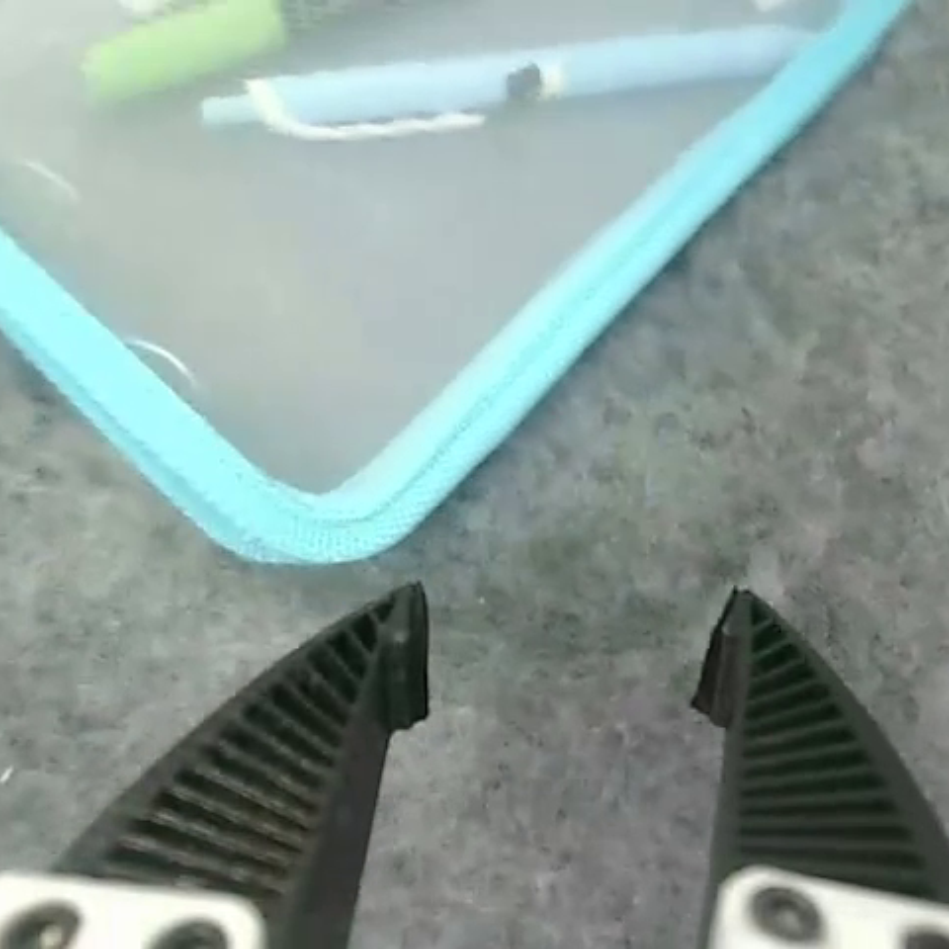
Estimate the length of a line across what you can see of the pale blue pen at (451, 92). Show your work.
Physical span ≈ 14.3 cm
Edge pixels: (202, 120), (795, 54)
Apparent span = √((795 - 202)² + (120 - 54)²) = 597 px
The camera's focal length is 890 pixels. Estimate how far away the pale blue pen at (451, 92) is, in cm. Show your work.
Distance = focal length × physical span / apparent span = 890 × 14.3 / 597 = 21.3 cm
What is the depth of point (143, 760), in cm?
16.8
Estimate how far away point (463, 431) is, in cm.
17.3
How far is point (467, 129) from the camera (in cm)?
20.2
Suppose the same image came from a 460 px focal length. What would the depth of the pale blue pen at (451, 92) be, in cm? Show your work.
Distance = focal length × physical span / apparent span = 460 × 14.3 / 597 = 11.0 cm
